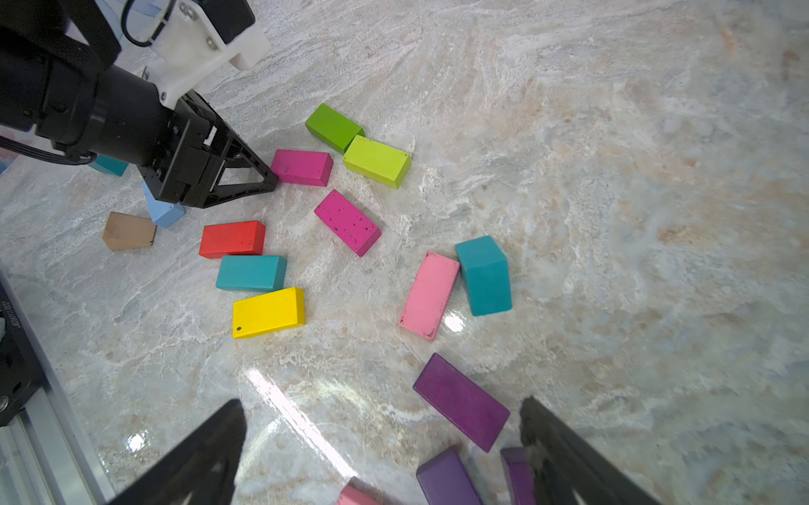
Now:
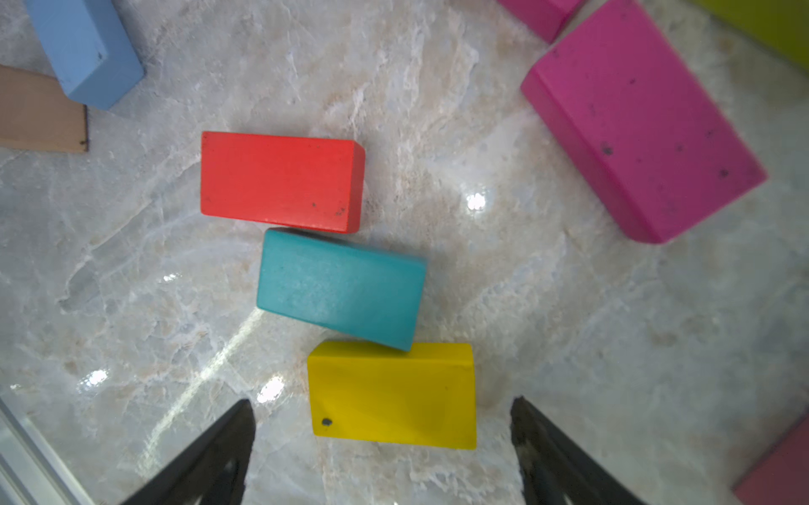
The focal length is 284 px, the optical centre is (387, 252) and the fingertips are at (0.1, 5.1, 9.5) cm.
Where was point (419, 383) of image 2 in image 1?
[275, 300]
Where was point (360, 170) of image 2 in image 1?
[262, 231]
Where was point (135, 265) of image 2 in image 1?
[161, 291]
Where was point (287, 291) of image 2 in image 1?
[228, 276]
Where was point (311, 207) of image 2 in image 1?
[240, 243]
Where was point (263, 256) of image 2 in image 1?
[220, 264]
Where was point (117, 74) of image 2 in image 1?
[174, 213]
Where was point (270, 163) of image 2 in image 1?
[227, 231]
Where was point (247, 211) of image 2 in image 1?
[217, 249]
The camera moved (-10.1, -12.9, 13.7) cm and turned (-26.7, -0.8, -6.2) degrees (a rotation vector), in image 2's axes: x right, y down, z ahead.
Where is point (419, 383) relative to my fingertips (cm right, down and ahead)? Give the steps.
In image 1: (275, 300)
Lens distortion: small
With the camera's turn undone = (275, 300) rotated by (26.7, 0.8, 6.2) degrees = (278, 152)
Shift in y = 152 − 383 = -231 px
Pixels from centre = 152 − 252 = -100 px
Depth = (focal length × move down − pixels from centre × move ahead) ÷ shift = (284 × (-12.9) − (-100) × 13.7) ÷ (-231) = (-3663.6 − (-1370)) ÷ (-231) = -2293.6 ÷ (-231) = 9.9 cm
Right of the camera ≈ 1.2 cm
Down from the camera ≈ 4.3 cm
Offset = (right, down, depth) − fingertips = (1.2, 4.3, 9.9) − (0.1, 5.1, 9.5) = (1.1, -0.8, 0.4) cm
Between the fingers? maybe
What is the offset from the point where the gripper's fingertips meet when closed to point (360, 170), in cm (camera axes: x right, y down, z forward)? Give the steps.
In image 1: (262, 231)
Lens distortion: small
With the camera's turn undone = (262, 231) rotated by (26.7, 0.8, 6.2) degrees = (257, 66)
Shift in y = 66 − 170 = -104 px
Pixels from centre = 66 − 252 = -186 px
Depth = (focal length × move down − pixels from centre × move ahead) ÷ shift = (284 × (-12.9) − (-186) × 13.7) ÷ (-104) = (-3663.6 − (-2548.2)) ÷ (-104) = -1115.4 ÷ (-104) = 10.7 cm
Right of the camera ≈ -1.0 cm
Down from the camera ≈ -2.9 cm
Offset = (right, down, depth) − fingertips = (-1.0, -2.9, 10.7) − (0.1, 5.1, 9.5) = (-1.1, -8.0, 1.2) cm
Between the fingers? no
